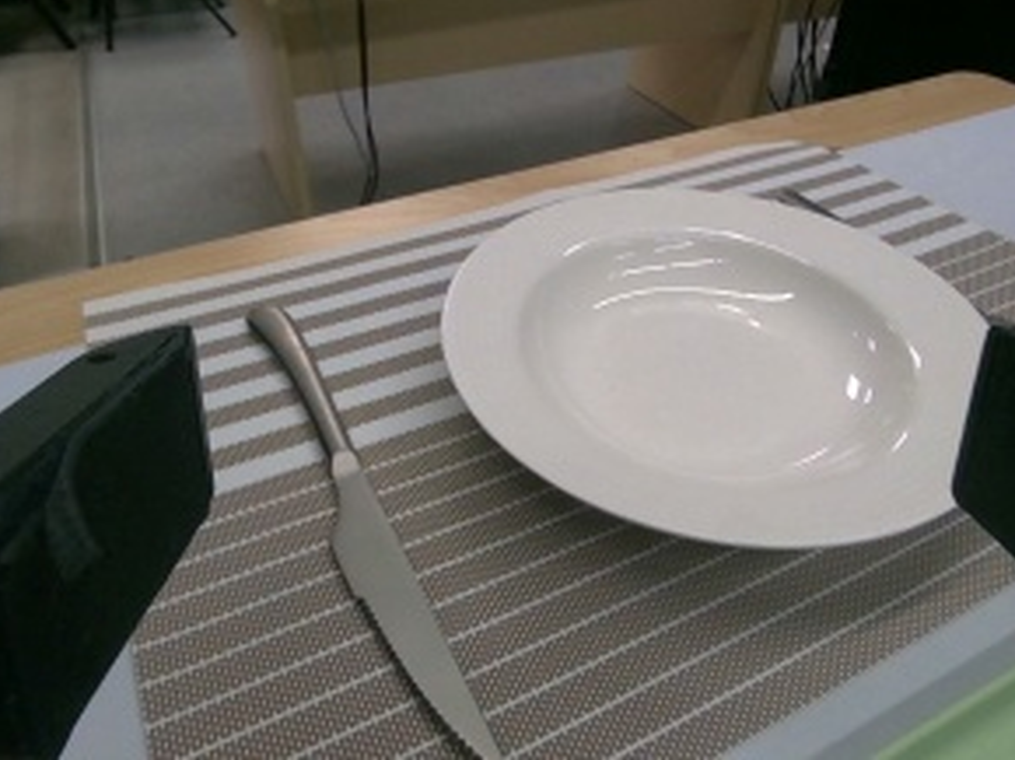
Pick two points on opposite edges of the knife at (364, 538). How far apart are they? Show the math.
Real size ≈ 2.0 cm
Opposite edges: (336, 553), (389, 527)
Size in pixels = sqrt((389 - 336)^2 + (553 - 527)^2) = 59 px
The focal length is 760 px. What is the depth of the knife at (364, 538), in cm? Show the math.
Depth = focal length * real size / size in pixels = 760 * 2.0 / 59 = 25.8 cm
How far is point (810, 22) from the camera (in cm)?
188.0
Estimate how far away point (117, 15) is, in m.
3.001
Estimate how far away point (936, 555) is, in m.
0.255
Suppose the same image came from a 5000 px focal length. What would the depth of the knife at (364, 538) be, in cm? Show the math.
Depth = focal length * real size / size in pixels = 5000 * 2.0 / 59 = 169.5 cm
